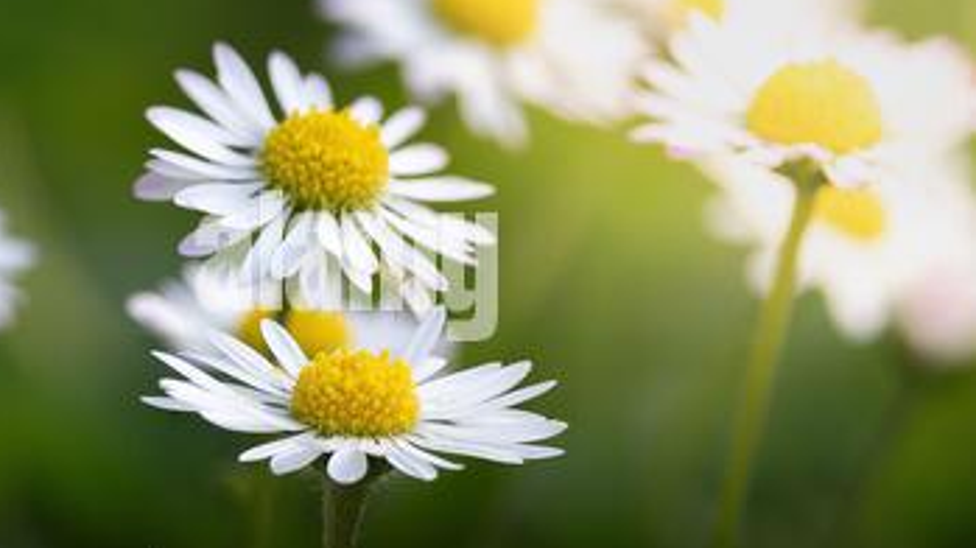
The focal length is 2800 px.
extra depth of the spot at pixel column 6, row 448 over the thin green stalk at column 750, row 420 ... 4.9 centimetres
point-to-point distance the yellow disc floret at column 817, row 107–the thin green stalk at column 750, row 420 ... 1.9 centimetres
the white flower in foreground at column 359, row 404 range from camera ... 15.0 centimetres
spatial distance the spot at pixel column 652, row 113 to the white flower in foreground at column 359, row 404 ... 3.0 centimetres
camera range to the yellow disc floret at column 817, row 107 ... 16.8 centimetres
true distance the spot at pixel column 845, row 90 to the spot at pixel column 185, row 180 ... 4.1 centimetres
